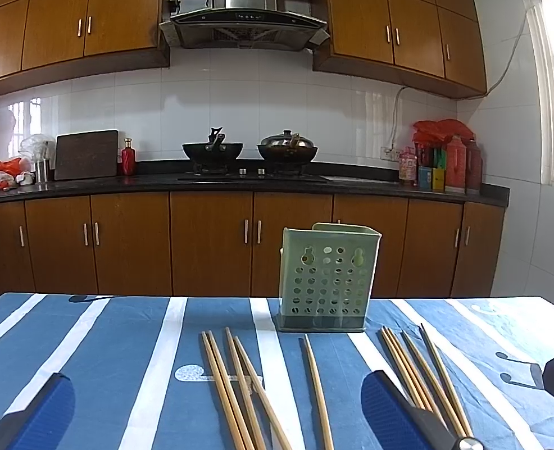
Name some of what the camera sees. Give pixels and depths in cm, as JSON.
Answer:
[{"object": "perforated plastic holder", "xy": [328, 280], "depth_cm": 45.5}]

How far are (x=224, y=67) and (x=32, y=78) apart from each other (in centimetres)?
119.3

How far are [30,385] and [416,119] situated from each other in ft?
8.137

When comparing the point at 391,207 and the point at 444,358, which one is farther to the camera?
the point at 391,207

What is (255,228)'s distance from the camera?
1582 mm

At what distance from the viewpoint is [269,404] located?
0.298 meters

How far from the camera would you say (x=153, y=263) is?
1528mm

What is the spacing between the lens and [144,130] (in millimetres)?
1949

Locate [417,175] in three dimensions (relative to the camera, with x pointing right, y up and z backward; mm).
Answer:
(922, 349, -2127)

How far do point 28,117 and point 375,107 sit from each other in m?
2.290

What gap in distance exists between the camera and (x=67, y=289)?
147.5 centimetres

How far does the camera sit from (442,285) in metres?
1.802

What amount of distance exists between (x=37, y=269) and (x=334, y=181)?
160.9cm

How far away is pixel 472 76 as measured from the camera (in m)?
1.840

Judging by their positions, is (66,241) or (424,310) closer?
(424,310)

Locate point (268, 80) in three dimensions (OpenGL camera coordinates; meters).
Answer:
(-0.026, 0.905, -2.022)

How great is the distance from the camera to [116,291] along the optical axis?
1.523 m

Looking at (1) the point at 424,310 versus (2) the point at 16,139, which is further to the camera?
(2) the point at 16,139
